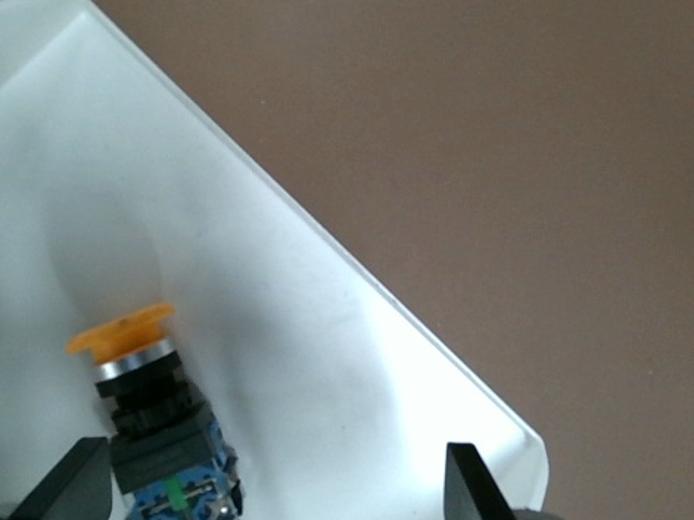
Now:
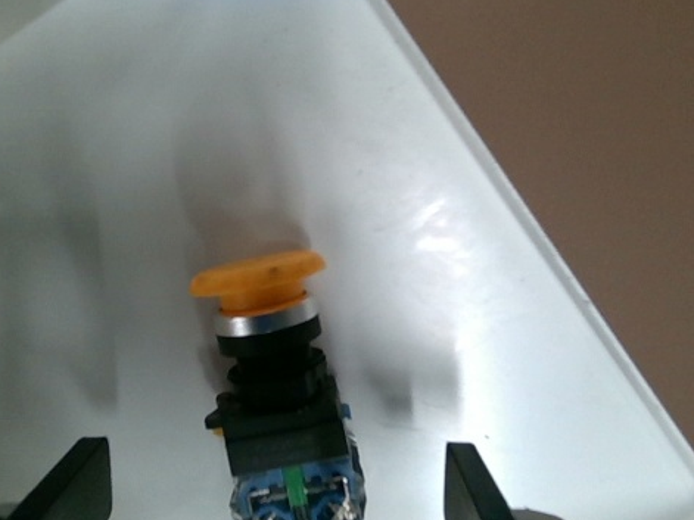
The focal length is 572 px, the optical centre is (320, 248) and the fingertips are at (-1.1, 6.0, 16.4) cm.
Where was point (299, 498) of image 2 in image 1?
[180, 503]
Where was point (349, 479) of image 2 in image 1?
[218, 478]
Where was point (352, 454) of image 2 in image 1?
[220, 458]
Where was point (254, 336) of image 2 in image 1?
[121, 376]
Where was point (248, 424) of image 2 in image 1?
[128, 450]
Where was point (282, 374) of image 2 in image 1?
[148, 404]
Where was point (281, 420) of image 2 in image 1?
[154, 440]
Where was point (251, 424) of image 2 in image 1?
[131, 449]
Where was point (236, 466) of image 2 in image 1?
[124, 486]
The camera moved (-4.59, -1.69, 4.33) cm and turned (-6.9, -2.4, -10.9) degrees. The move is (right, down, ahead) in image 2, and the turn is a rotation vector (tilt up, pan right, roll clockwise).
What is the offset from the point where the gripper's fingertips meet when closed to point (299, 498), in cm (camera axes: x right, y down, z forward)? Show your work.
Same point in image 1: (180, 503)
Lens distortion: small
With the camera's turn undone = (180, 503) rotated by (6.9, 2.4, 10.9) degrees = (173, 396)
Disparity in x = 173 − 299 = -126 px
Pixels from centre = 173 − 320 = -147 px
Depth = (focal length × move right − pixels from centre × move ahead) ÷ disparity = (572 × (-4.59) − (-147) × 4.33) ÷ (-126) = (-2625.48 − (-636.51)) ÷ (-126) = -1988.97 ÷ (-126) = 15.8 cm
Right of the camera = (x − centre x) × depth ÷ focal length = (299 − 320) × 15.8 ÷ 572 = -0.6 cm
Down from the camera = (y − centre y) × depth ÷ focal length = (498 − 248) × 15.8 ÷ 572 = 6.9 cm
From the fingertips = (right, down, depth) − fingertips = (-0.6, 6.9, 15.8) − (-1.1, 6.0, 16.4) = (0.5, 0.9, -0.6) cm
Is that point where the fingertips would close? yes
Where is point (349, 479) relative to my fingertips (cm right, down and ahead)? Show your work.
Same point in image 1: (218, 478)
Lens distortion: small
With the camera's turn undone = (218, 478) rotated by (6.9, 2.4, 10.9) degrees = (212, 380)
Disparity in x = 212 − 349 = -137 px
Pixels from centre = 212 − 320 = -108 px
Depth = (focal length × move right − pixels from centre × move ahead) ÷ disparity = (572 × (-4.59) − (-108) × 4.33) ÷ (-137) = (-2625.48 − (-467.64)) ÷ (-137) = -2157.84 ÷ (-137) = 15.8 cm
Right of the camera = (x − centre x) × depth ÷ focal length = (349 − 320) × 15.8 ÷ 572 = 0.8 cm
Down from the camera = (y − centre y) × depth ÷ focal length = (479 − 248) × 15.8 ÷ 572 = 6.4 cm
From the fingertips = (right, down, depth) − fingertips = (0.8, 6.4, 15.8) − (-1.1, 6.0, 16.4) = (1.9, 0.4, -0.6) cm
Is that point where the fingertips would close? yes
